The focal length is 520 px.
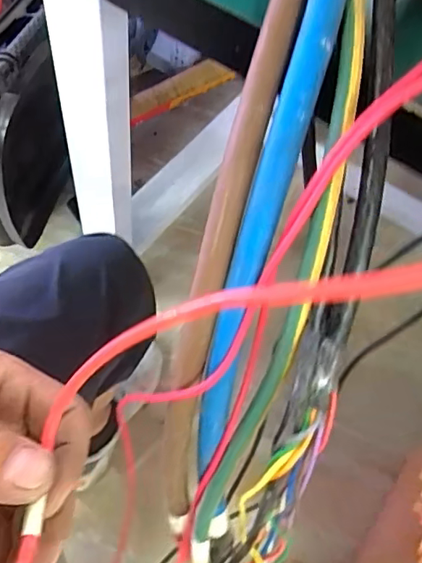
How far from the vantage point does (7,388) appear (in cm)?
22.8

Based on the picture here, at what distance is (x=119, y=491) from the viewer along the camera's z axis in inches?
37.96

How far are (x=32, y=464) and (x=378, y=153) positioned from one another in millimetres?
187

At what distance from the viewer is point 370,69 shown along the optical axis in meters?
0.232

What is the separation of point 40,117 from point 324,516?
2.682 ft

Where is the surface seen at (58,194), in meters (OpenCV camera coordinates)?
(-0.322, -0.184, 1.067)

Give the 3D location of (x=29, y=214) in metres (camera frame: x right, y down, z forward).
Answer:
(-0.394, -0.143, 1.089)

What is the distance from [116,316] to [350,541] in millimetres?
615

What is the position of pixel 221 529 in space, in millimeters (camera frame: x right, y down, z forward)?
(3, 152, 372)

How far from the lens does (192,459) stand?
339mm

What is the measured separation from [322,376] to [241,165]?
10.5 centimetres

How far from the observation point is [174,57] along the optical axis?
1200 millimetres

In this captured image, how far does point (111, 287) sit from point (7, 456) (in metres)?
0.397

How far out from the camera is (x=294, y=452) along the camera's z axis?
27.8 cm

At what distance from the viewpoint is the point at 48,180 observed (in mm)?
1021

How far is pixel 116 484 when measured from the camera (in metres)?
0.965

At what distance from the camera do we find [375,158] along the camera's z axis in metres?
0.233
